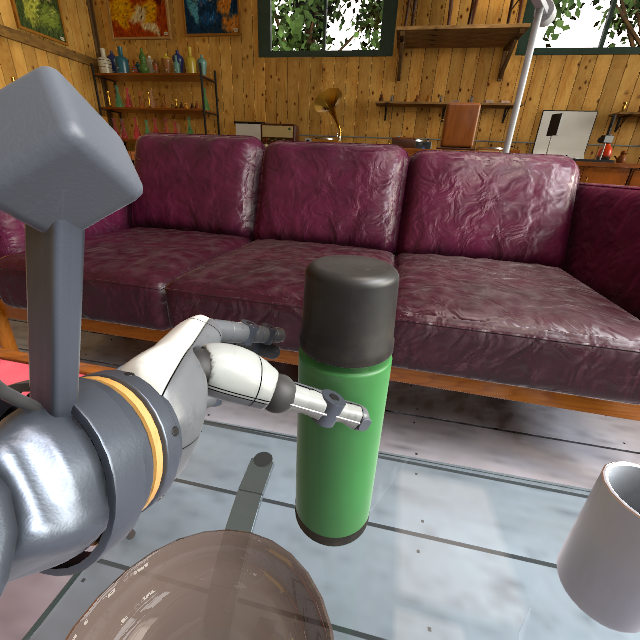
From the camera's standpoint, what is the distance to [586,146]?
392.0 cm

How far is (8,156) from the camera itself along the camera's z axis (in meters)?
0.07

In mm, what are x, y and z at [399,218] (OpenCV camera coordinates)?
(293, -374, 1267)

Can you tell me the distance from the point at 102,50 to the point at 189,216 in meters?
4.75

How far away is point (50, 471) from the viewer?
0.09 m

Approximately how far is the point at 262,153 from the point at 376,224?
54.8 cm

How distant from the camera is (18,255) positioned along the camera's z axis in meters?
0.99

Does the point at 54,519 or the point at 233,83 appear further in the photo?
the point at 233,83

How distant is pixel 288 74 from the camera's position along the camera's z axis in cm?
428.1

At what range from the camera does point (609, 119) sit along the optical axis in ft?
12.49

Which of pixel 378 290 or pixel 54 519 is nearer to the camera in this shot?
pixel 54 519

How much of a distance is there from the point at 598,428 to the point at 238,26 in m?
5.30

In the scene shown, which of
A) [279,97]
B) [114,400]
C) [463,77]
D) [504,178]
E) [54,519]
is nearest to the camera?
[54,519]

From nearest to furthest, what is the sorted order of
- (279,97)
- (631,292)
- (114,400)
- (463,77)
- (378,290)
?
(114,400) → (378,290) → (631,292) → (463,77) → (279,97)

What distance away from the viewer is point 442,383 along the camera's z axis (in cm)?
84.8

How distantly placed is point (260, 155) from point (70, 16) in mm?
5061

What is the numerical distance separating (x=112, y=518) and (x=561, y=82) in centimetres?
528.0

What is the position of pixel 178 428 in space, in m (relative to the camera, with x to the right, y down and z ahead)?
(-0.058, 0.045, 0.141)

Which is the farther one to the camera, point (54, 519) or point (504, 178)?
point (504, 178)

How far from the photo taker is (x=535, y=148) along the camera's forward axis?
402.5 cm

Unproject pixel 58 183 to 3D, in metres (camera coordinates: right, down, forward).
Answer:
(-0.055, -0.029, 0.072)

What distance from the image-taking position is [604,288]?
925 millimetres

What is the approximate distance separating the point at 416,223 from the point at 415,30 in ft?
11.19
